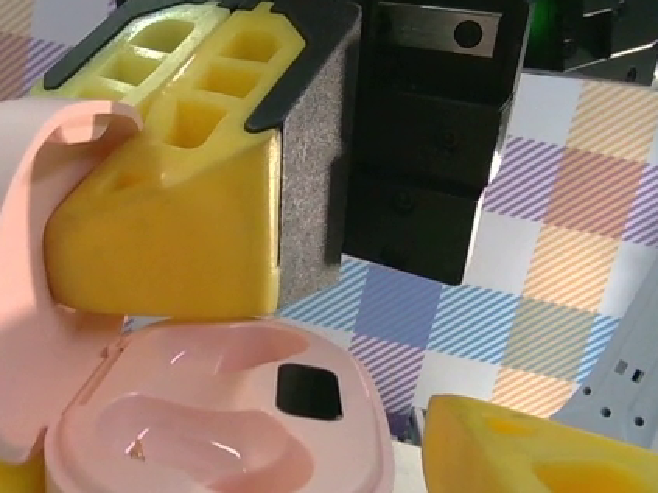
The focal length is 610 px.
how far point column 122, row 305 from point column 507, row 324
(a) 263.1 cm (b) 36.4 cm (c) 136.0 cm (d) 70.3 cm
Answer:
d
Calculate the distance from point column 427, row 120 to point column 493, row 123.
Answer:
1.4 cm
Which is closer to the camera if you compare point column 350, row 55 and point column 493, row 123?
(a) point column 350, row 55 (b) point column 493, row 123
Answer:
a
Order point column 212, row 417 and point column 427, row 120 by distance to the camera: which is closest?
(a) point column 212, row 417 (b) point column 427, row 120
Answer:
a
What's the z-distance of point column 117, row 369 from the camera?
(a) 8.0 cm (b) 16.0 cm
Answer:
a
Need depth of point column 122, row 305 from the camera.
(a) 18.8 cm (b) 12.9 cm (c) 8.9 cm
Answer:
c
Is point column 507, row 324 more distant from the camera than 150 cm?
(a) Yes (b) No
Answer:
b
